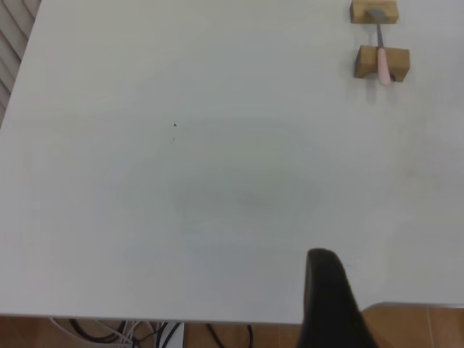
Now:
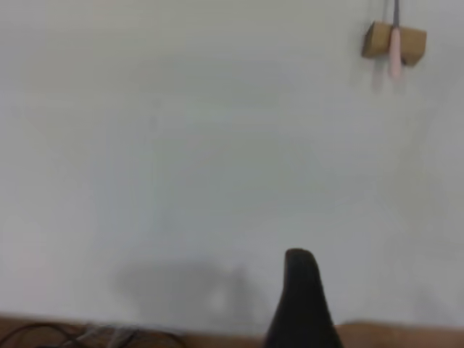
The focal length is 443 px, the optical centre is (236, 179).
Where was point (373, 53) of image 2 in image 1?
[363, 73]
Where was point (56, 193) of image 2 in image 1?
[85, 210]
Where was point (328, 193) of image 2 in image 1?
[338, 192]
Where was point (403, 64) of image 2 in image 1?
[392, 78]
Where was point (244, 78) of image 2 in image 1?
[251, 102]
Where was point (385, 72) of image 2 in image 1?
[377, 87]
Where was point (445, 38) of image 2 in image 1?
[427, 57]
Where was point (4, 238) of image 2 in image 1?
[35, 253]
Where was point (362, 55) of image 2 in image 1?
[354, 76]
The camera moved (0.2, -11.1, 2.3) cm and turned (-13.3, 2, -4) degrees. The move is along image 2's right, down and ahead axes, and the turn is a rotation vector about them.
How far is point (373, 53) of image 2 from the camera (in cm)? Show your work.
Same point in image 1: (363, 73)
Lens distortion: small
Without the rotation = (363, 73) rotated by (13.3, -2, 4) degrees = (368, -33)
Parallax in y = -33 - 53 = -86 px
Pixels from centre = -33 - 179 = -212 px
Depth = (focal length × move down - pixels from centre × move ahead) / parallax = (443 × (-11.1) - (-212) × 2.3) / (-86) = (-4917.3 - (-487.6)) / (-86) = -4429.7 / (-86) = 51.5 cm
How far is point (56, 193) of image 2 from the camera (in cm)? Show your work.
Same point in image 1: (85, 210)
Lens distortion: small
Without the rotation = (85, 210) rotated by (13.3, -2, 4) degrees = (67, 95)
Parallax in y = 95 - 193 = -98 px
Pixels from centre = 95 - 179 = -84 px
Depth = (focal length × move down - pixels from centre × move ahead) / parallax = (443 × (-11.1) - (-84) × 2.3) / (-98) = (-4917.3 - (-193.2)) / (-98) = -4724.1 / (-98) = 48.2 cm
